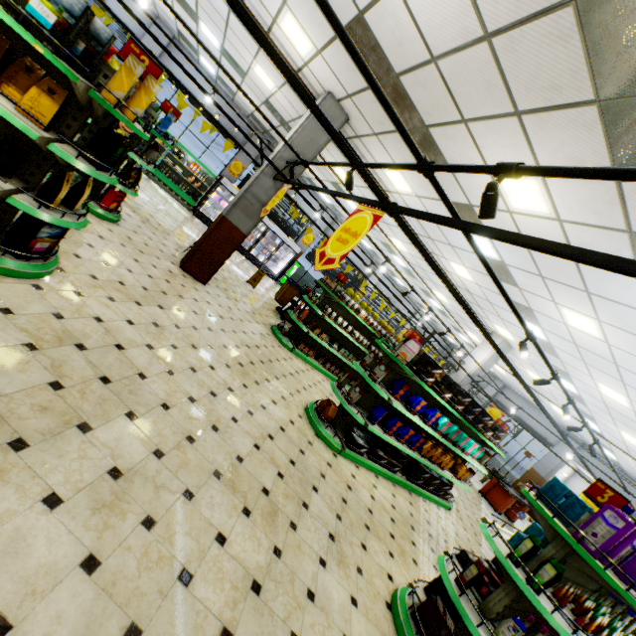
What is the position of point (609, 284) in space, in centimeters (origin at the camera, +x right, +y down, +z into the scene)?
(450, -51, 491)

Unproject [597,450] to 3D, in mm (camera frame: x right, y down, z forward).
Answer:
(13821, 6554, 15711)

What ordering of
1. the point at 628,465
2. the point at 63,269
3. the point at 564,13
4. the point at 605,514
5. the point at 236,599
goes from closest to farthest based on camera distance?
the point at 236,599 < the point at 564,13 < the point at 605,514 < the point at 63,269 < the point at 628,465

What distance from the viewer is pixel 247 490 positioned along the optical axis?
10.6 feet

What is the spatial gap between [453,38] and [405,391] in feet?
16.5

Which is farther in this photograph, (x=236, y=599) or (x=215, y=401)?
(x=215, y=401)

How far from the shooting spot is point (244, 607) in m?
2.29

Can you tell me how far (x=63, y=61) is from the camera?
106 inches

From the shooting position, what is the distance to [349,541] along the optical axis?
383 centimetres

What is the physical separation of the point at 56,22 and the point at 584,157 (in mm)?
5104

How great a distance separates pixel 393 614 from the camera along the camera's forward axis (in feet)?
11.0

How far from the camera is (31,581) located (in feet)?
5.25

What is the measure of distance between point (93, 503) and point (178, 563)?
704 millimetres

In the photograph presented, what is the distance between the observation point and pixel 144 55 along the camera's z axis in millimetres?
3045

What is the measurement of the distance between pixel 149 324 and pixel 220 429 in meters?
1.82

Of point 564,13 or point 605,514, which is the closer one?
point 564,13

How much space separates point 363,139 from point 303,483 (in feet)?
23.5

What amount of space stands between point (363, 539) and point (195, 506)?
8.22ft

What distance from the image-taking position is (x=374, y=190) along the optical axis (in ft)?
8.54

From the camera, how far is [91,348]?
3197 millimetres

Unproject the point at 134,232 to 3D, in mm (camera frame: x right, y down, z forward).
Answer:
(-3986, -1869, 6914)

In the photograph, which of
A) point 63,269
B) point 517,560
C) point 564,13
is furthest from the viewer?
point 63,269

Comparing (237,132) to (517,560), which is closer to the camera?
(517,560)
